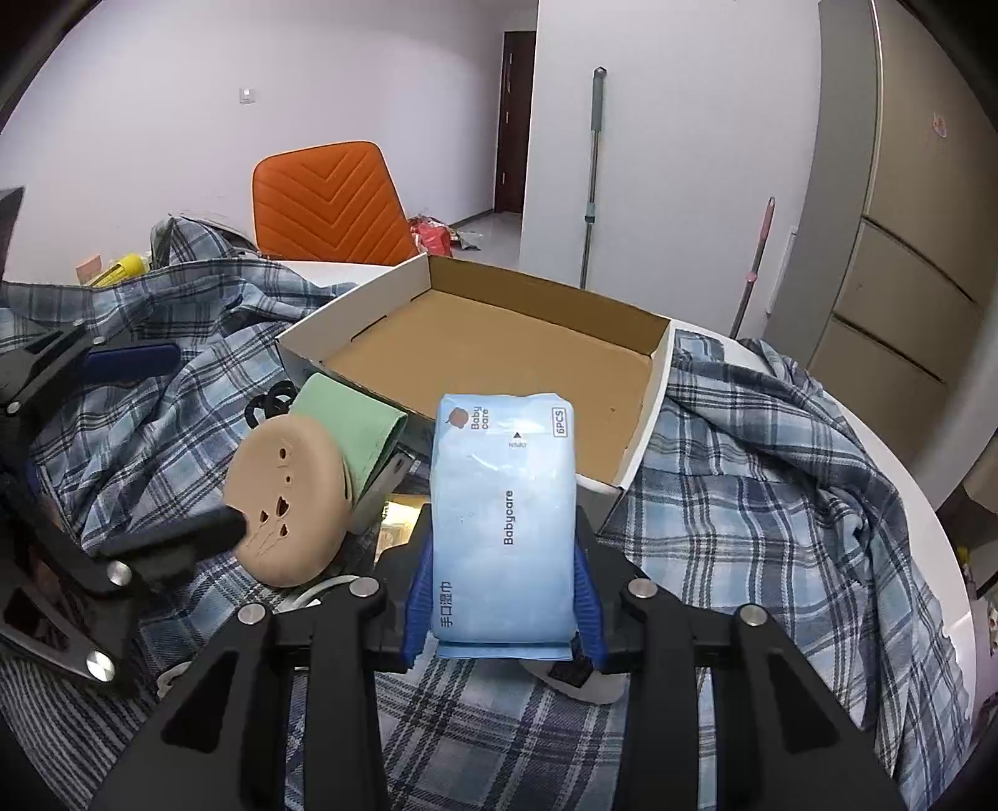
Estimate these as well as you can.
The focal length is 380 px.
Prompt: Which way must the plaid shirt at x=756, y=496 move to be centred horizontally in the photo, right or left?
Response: Left

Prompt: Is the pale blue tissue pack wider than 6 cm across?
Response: No

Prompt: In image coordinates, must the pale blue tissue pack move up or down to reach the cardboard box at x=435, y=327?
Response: Up

